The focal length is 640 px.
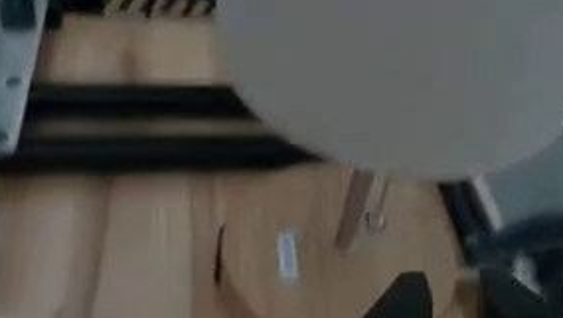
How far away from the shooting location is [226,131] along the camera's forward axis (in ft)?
1.54

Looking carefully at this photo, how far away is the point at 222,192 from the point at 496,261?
186 mm

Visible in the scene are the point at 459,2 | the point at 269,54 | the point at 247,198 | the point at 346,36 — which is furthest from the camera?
the point at 247,198

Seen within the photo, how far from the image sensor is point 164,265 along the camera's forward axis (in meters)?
0.40

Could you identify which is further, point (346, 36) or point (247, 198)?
point (247, 198)

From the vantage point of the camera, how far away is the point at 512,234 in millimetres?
398

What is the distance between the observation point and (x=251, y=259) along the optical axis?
0.36m

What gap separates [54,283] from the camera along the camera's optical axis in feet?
1.25

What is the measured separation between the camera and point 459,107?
8.25 inches

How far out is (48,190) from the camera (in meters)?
0.43

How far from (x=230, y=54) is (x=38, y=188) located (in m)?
0.23

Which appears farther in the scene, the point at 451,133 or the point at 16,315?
the point at 16,315

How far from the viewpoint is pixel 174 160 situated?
0.45 m

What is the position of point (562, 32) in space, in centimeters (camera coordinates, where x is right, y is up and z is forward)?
(8.7, 3.9, 19.2)

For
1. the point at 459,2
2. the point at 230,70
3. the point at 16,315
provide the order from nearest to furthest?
the point at 459,2
the point at 230,70
the point at 16,315

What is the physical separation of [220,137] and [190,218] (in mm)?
64

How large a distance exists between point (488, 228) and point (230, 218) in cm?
16.7

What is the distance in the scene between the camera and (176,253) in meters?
0.40

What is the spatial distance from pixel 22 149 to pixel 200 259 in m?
0.13

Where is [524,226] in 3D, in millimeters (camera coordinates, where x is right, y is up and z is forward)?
(157, -43, 399)

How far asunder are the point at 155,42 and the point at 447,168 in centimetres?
37.7

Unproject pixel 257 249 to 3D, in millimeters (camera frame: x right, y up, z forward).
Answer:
(-12, -52, 370)

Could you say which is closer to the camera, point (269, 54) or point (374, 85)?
point (374, 85)
